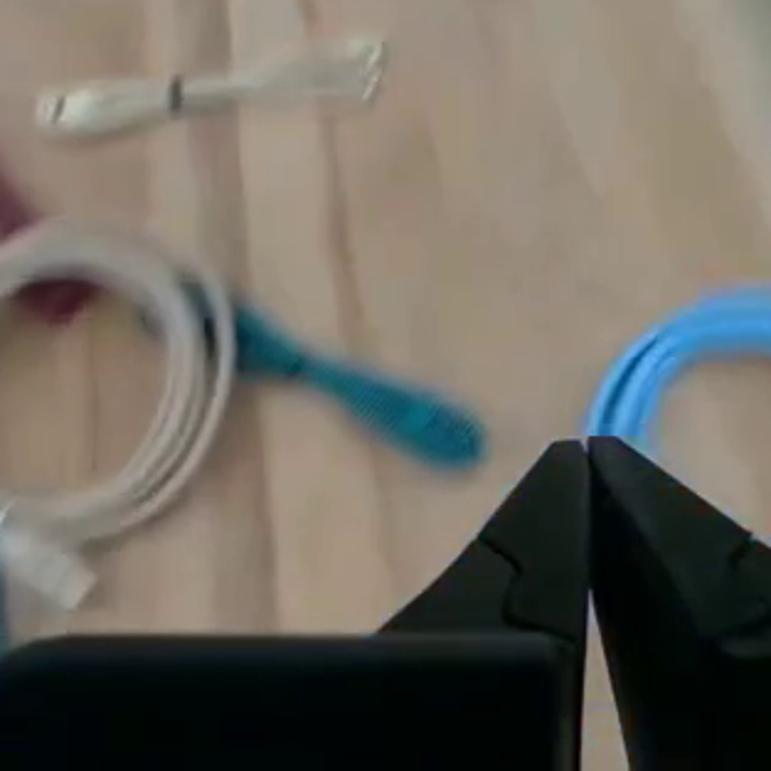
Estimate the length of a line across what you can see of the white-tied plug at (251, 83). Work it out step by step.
Actual span ≈ 18.1 cm
Edges: (38, 110), (383, 67)
Span in the image = √((383 - 38)² + (110 - 67)²) = 348 px
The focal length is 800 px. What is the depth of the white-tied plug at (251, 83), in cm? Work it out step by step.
Distance from the camera = focal length × actual span / span in the image = 800 × 18.1 / 348 = 41.6 cm
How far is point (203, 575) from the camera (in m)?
0.312
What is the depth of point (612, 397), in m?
0.321
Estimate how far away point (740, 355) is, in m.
0.334
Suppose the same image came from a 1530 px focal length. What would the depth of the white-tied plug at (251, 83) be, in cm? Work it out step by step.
Distance from the camera = focal length × actual span / span in the image = 1530 × 18.1 / 348 = 79.6 cm
